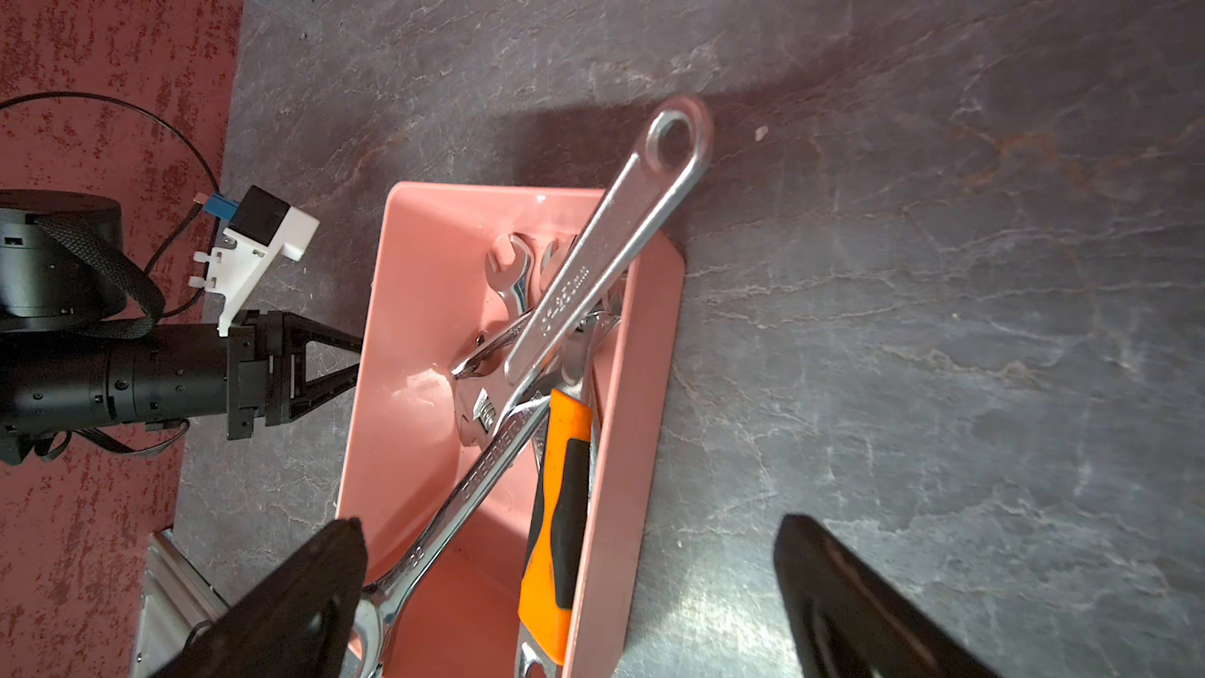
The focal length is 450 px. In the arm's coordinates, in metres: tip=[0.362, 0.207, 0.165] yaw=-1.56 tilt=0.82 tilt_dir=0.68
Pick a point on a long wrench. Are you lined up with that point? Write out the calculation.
Long wrench: at (595, 289)
Where the gripper would land if lowered straight down: (736, 443)
Error right in the image ~ -0.033 m
Error up in the image ~ 0.063 m
Image right, in the arm's axes = (cos(yaw), sin(yaw)) = (cos(-1.56), sin(-1.56)) = (0.011, -1.000)
Image up, in the arm's axes = (-sin(yaw), cos(yaw)) = (1.000, 0.011)
Move = error right * image right + error up * image up = -0.033 * (0.011, -1.000) + 0.063 * (1.000, 0.011) = (0.063, 0.034) m
New position = tip + move = (0.362, 0.207) + (0.063, 0.034) = (0.425, 0.241) m
Length of the move = sqrt(0.063**2 + 0.034**2) = 0.072 m
Lined up (within 0.02 m)? 0.072 >= 0.02, so no
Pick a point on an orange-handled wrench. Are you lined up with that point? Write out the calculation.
Orange-handled wrench: at (553, 521)
Where the gripper would land if lowered straight down: (736, 443)
Error right in the image ~ -0.065 m
Error up in the image ~ -0.030 m
Image right, in the arm's axes = (cos(yaw), sin(yaw)) = (cos(-1.56), sin(-1.56)) = (0.011, -1.000)
Image up, in the arm's axes = (-sin(yaw), cos(yaw)) = (1.000, 0.011)
Move = error right * image right + error up * image up = -0.065 * (0.011, -1.000) + (-0.030) * (1.000, 0.011) = (-0.031, 0.065) m
New position = tip + move = (0.362, 0.207) + (-0.031, 0.065) = (0.331, 0.272) m
Length of the move = sqrt((-0.031)**2 + 0.065**2) = 0.072 m
Lined up (within 0.02 m)? 0.072 >= 0.02, so no
